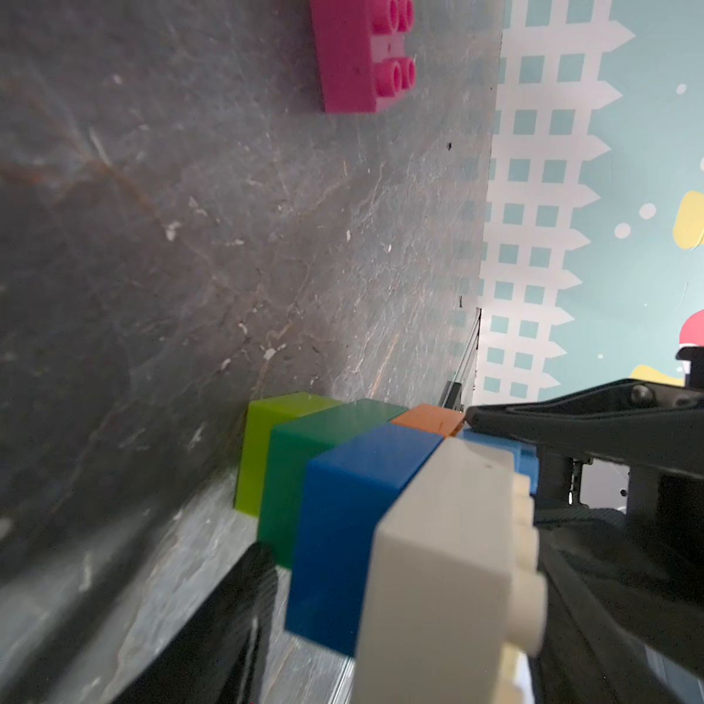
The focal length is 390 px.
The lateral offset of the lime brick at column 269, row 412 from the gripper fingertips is 3.6 centimeters to the left.
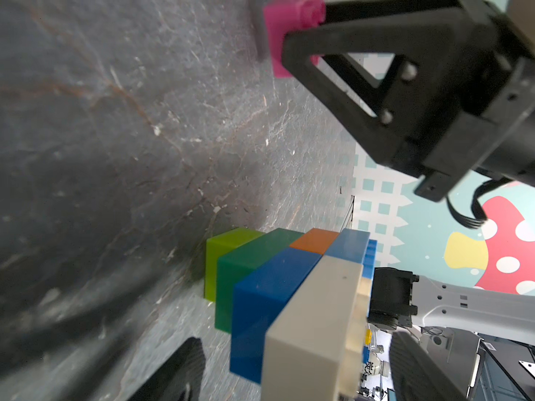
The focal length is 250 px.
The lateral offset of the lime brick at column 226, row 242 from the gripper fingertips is 3.5 centimeters to the left.
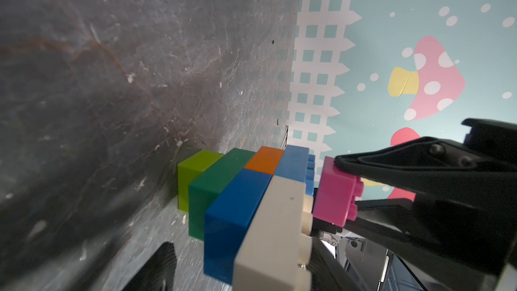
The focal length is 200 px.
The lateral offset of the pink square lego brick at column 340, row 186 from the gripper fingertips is 7.0 centimeters to the right.
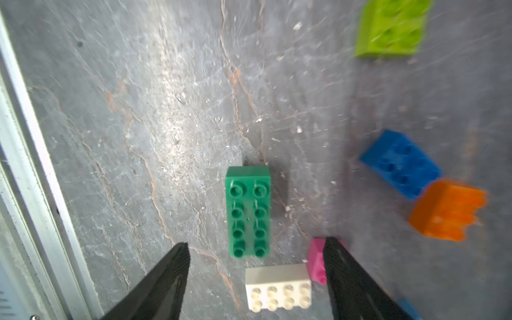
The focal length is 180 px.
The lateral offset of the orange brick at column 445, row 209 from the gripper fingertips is 16.5 centimeters to the right.
